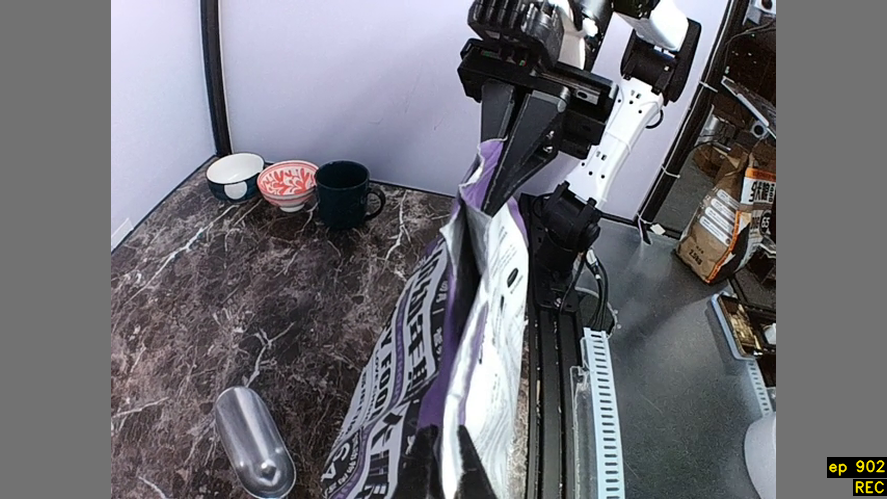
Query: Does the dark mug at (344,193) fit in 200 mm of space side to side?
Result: Yes
